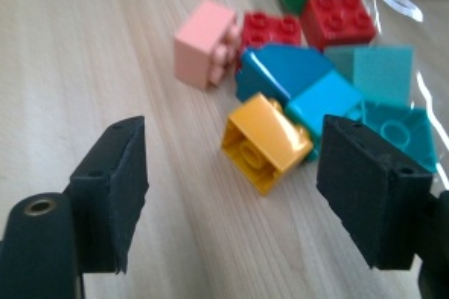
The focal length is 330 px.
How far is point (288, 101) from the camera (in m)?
0.14
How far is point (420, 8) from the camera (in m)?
0.22
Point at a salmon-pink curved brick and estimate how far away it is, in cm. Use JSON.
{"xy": [206, 37], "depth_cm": 15.5}
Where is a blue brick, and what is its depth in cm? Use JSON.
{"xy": [282, 67], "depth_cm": 15.0}
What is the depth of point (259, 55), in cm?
15.3
